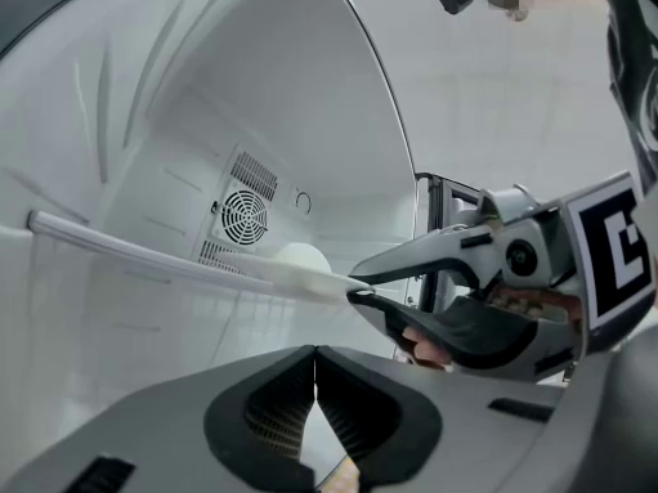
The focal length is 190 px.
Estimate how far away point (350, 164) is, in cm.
30.4
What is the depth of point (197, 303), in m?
0.233
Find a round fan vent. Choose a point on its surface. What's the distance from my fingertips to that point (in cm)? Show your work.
Where the fingertips would meet: pixel (321, 342), depth ≈ 11.0 cm
Round fan vent: pixel (244, 211), depth ≈ 26.9 cm
Forward = object depth - fingertip depth = 26.9 - 11.0 = 15.9 cm
Right of the fingertips ≈ -10.1 cm
Down from the fingertips ≈ -11.3 cm
Distance = √(forward² + right² + down²) = √(15.9² + (-10.1)² + (-11.3)²) = 22.0 cm
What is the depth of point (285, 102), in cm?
20.8
